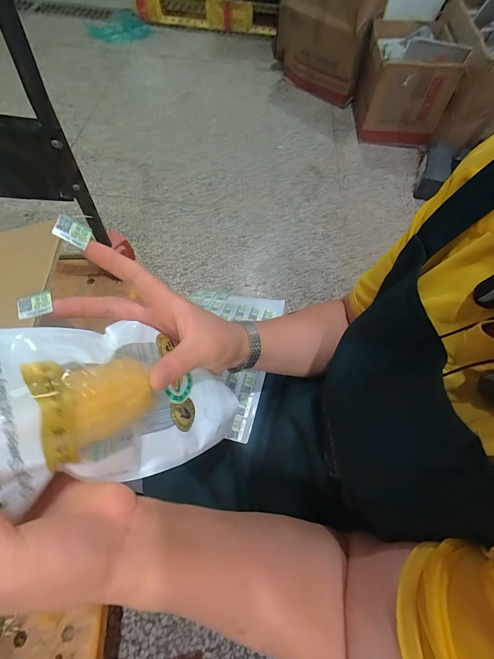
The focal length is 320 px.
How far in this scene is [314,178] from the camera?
140.2cm

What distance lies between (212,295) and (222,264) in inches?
25.40

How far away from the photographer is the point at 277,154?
144.6 cm

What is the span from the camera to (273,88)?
1.728 metres

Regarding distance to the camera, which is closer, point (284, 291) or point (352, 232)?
point (284, 291)

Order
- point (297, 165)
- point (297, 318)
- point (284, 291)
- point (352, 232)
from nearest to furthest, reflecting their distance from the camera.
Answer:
point (297, 318), point (284, 291), point (352, 232), point (297, 165)

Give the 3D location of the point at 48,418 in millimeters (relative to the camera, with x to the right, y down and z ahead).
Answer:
(-104, 47, 165)

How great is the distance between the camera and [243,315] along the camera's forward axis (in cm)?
46.2

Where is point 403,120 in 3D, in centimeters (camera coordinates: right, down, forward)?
(70.1, -93.8, 141.6)

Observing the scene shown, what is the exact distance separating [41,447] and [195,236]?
109.9 centimetres

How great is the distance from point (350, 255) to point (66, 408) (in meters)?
1.156

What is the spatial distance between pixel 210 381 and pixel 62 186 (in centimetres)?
53.8

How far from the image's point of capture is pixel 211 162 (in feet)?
4.570

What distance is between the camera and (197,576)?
7.41 inches

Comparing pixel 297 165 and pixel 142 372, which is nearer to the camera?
pixel 142 372

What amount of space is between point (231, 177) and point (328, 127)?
65.6cm

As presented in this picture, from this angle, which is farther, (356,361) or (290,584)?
(356,361)

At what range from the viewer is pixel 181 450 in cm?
24.6

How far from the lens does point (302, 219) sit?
4.129ft

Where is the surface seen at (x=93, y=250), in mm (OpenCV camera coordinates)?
(-111, -57, 229)

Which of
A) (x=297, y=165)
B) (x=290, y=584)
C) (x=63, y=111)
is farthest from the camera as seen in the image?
(x=63, y=111)

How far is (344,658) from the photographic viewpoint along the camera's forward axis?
21.4cm

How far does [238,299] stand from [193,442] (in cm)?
27.5
